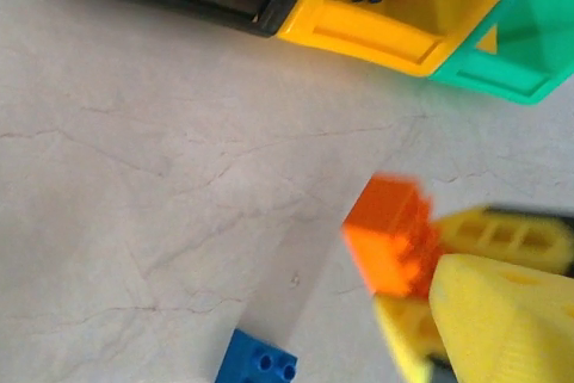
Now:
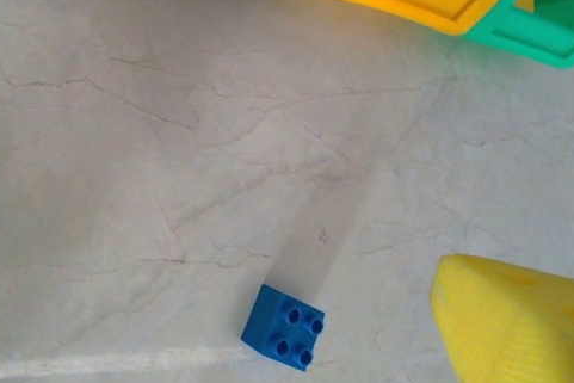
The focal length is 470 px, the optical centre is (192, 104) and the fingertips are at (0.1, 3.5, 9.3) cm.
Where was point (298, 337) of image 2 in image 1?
out of view
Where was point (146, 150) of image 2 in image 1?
[117, 198]
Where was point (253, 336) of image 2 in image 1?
out of view
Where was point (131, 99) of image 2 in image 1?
[102, 148]
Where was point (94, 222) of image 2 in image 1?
[65, 272]
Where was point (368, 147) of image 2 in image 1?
[339, 187]
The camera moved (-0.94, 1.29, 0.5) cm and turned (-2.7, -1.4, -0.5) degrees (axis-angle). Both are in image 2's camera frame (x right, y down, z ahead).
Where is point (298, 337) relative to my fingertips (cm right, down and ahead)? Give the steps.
Match in image 1: out of view, so can't triangulate
Depth by eye ≈ 24.0 cm
Right of the camera = (x − centre x) × depth / focal length = (298 − 192) × 24.0 / 470 = 5.4 cm
Down from the camera = (y − centre y) × depth / focal length = (337 − 104) × 24.0 / 470 = 11.9 cm
Offset = (right, down, depth) − fingertips = (5.4, 11.9, 24.0) − (0.1, 3.5, 9.3) = (5.3, 8.4, 14.7) cm
Between the fingers? no
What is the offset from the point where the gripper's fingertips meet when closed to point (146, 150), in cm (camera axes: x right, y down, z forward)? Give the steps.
Match in image 1: (117, 198)
Lens distortion: small
Corrected for the turn = (117, 198) rotated by (2.7, 1.4, 0.5) degrees = (129, 174)
Parallax in y = 174 − 150 = 24 px
Pixels from centre = 174 − 104 = 70 px
Depth = (focal length × move down − pixels from centre × move ahead) / parallax = (470 × 1.29 − 70 × 0.5) / 24 = (606.3 − 35) / 24 = 571.3 / 24 = 23.8 cm
Right of the camera = (x − centre x) × depth / focal length = (146 − 192) × 23.8 / 470 = -2.3 cm
Down from the camera = (y − centre y) × depth / focal length = (150 − 104) × 23.8 / 470 = 2.3 cm
Offset = (right, down, depth) − fingertips = (-2.3, 2.3, 23.8) − (0.1, 3.5, 9.3) = (-2.4, -1.2, 14.5) cm
Between the fingers? no
